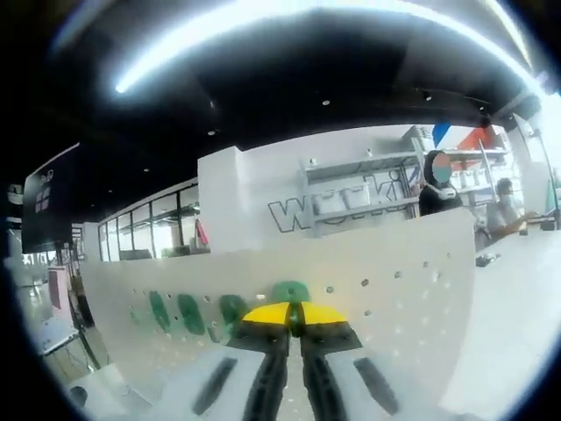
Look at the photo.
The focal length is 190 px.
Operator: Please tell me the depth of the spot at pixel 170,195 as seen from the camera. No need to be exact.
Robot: approx. 3.7 meters
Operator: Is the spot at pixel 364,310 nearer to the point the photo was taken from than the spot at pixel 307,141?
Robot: yes
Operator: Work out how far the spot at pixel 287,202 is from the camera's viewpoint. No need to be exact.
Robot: approx. 2.7 meters
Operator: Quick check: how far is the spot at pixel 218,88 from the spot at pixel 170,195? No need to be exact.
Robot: approx. 3.0 meters
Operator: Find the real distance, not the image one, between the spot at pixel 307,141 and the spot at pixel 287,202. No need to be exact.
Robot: approx. 1.0 meters
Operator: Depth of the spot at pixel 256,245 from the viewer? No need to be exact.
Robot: approx. 2.7 meters
